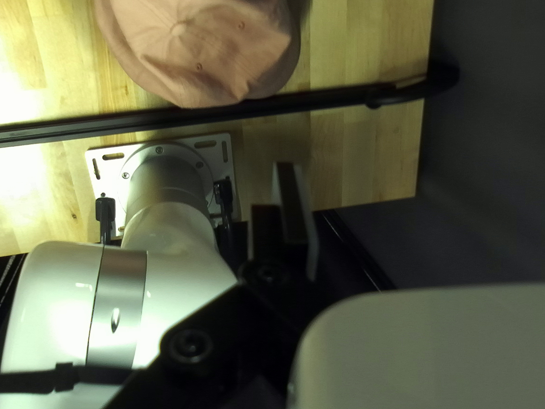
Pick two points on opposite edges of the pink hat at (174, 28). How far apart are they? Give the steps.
Real span ≈ 18.7 cm
Opposite edges: (100, 28), (294, 28)
Span in pixels = 294 − 100 = 194 px
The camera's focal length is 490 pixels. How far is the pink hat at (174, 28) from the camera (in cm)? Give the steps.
Depth = focal length × real span ÷ span in pixels = 490 × 18.7 ÷ 194 = 47.2 cm
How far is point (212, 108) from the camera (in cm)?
61.3
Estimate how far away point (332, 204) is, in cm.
71.4
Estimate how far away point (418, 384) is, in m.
0.064
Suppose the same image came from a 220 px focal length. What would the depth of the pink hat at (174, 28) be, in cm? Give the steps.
Depth = focal length × real span ÷ span in pixels = 220 × 18.7 ÷ 194 = 21.2 cm
